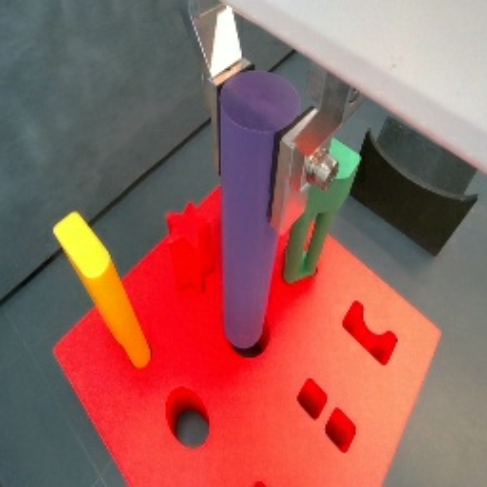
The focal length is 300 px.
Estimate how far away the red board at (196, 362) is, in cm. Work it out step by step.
True size ≈ 29.6 cm
Opposite edges: (59, 362), (428, 362)
Size in pixels = 428 − 59 = 369 px
Distance = focal length × true size ÷ size in pixels = 300 × 29.6 ÷ 369 = 24.1 cm
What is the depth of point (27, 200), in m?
0.316
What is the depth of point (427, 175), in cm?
39.4
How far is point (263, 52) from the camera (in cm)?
50.0
